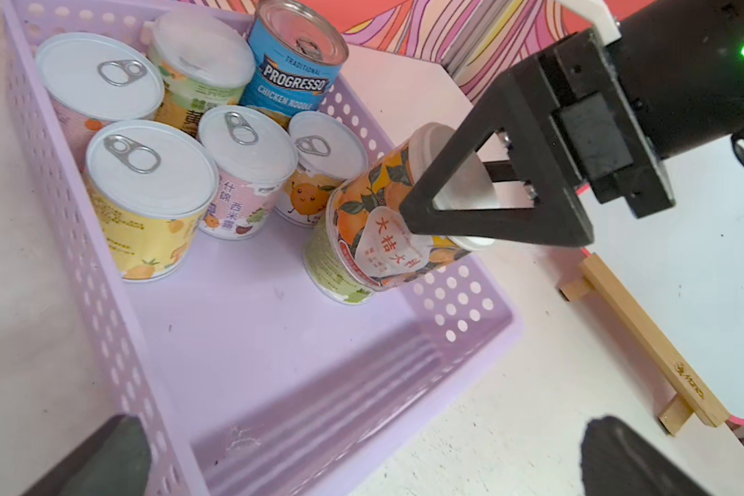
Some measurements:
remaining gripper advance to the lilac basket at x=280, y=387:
145 millimetres
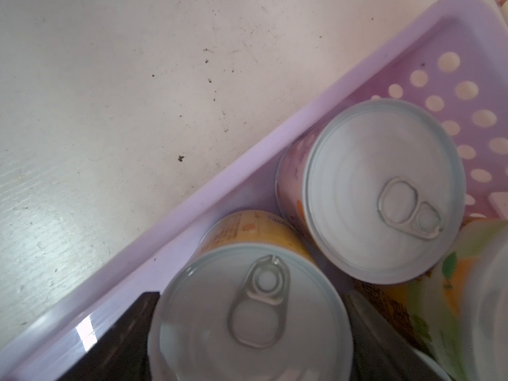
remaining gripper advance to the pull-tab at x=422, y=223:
15 millimetres
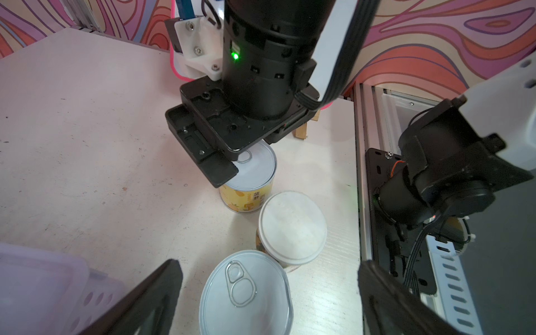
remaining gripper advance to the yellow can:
110 millimetres
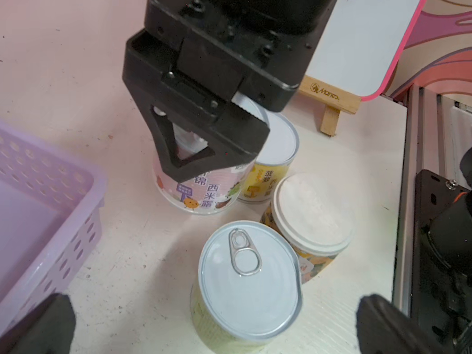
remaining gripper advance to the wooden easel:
283 millimetres
